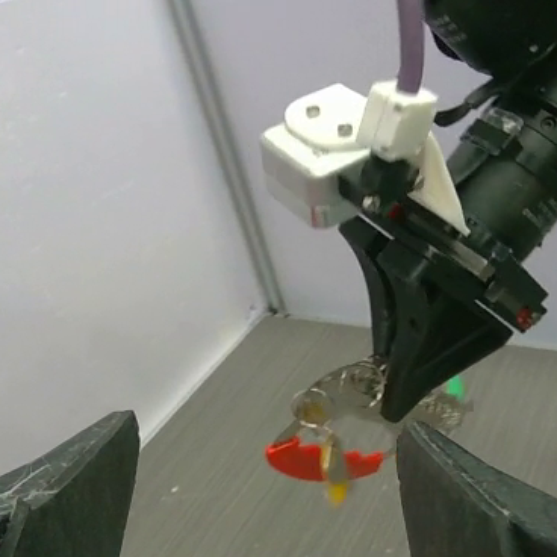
Robot self-check: advance 15 centimeters in gripper direction; still short of the yellow-headed key at column 336, row 474? Return a boolean.

false

Do I correct left or right to get aligned with the yellow-headed key at column 336, row 474?

right

how much further forward from the gripper tips to the flat red tag at column 297, row 457
[centimeters]

8.3 centimeters

Relative to my gripper, is the flat red tag at column 297, row 457 on the left or the right?

right

